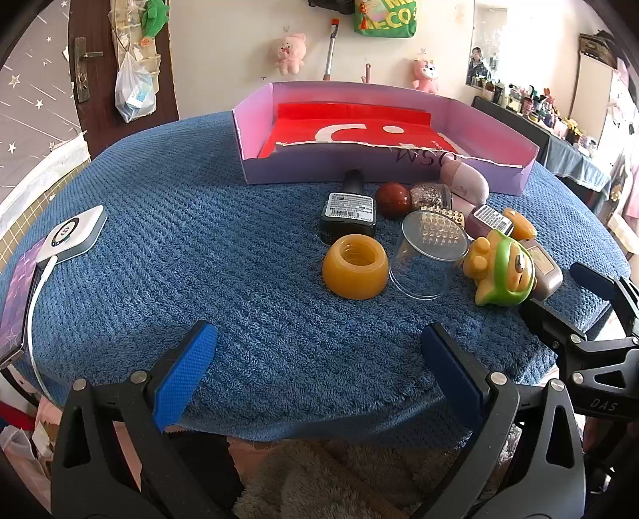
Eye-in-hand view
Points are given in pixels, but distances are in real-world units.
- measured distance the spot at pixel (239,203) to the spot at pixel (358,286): 12 centimeters
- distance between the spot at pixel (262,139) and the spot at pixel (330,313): 23 centimeters
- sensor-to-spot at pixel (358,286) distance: 12 centimeters
